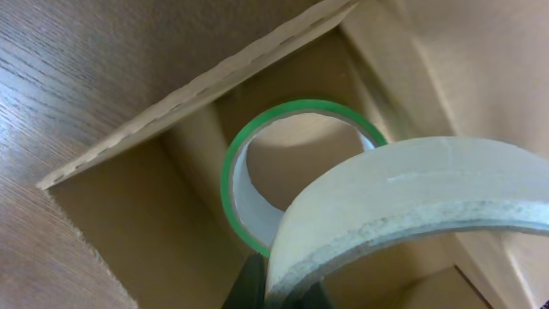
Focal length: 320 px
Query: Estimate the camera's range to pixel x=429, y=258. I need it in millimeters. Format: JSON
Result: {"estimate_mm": 221}
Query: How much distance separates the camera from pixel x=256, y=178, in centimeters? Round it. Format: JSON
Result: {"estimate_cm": 21}
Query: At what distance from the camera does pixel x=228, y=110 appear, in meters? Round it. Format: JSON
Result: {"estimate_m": 0.20}
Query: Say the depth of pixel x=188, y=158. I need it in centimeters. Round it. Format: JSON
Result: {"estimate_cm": 21}
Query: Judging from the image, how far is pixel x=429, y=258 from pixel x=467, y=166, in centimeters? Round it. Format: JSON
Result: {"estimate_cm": 18}
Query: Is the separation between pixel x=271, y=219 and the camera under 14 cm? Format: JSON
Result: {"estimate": false}
